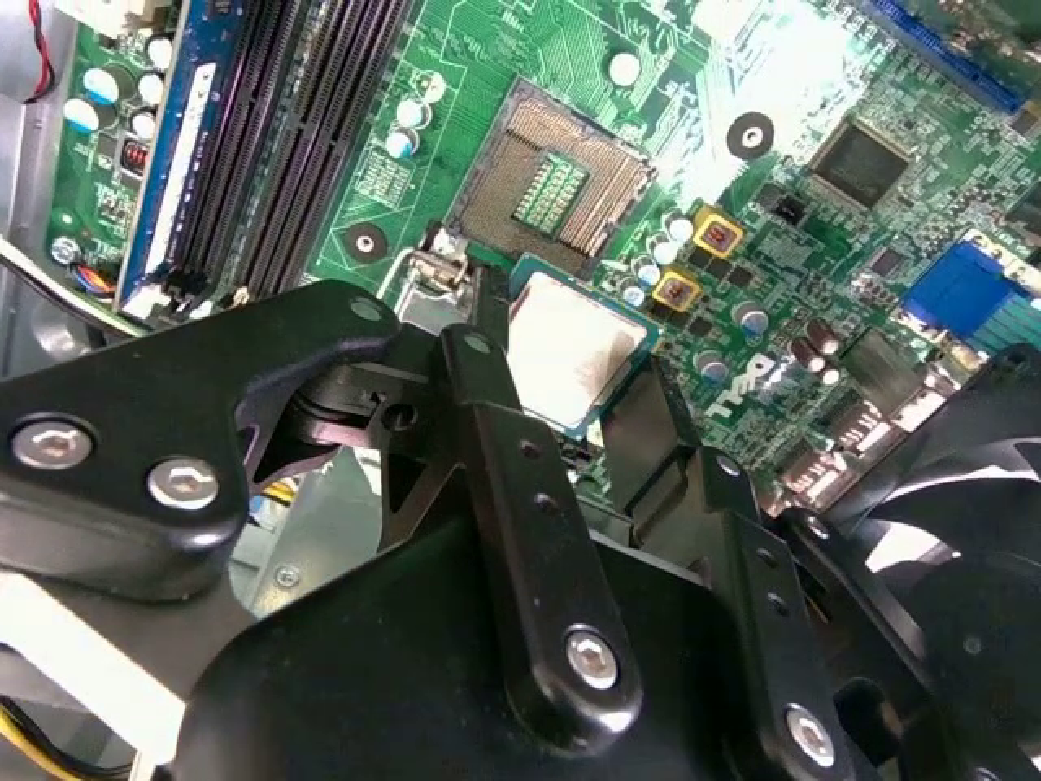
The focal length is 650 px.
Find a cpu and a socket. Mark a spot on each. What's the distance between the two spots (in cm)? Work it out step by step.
Cpu: pixel (573, 345), depth: about 15.2 cm
Socket: pixel (552, 171), depth: about 16.6 cm
Difference in the image plane: about 4.6 cm
Depth difference = 16.6 - 15.2 = 1.4 cm
Total distance = sqrt(difference in the image plane^2 + depth difference^2) = sqrt(4.6^2 + 1.4^2) = 4.8 cm
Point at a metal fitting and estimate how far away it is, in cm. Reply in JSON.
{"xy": [426, 269], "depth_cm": 17.9}
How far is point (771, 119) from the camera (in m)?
0.161
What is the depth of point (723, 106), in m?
0.160
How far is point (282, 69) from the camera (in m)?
0.153
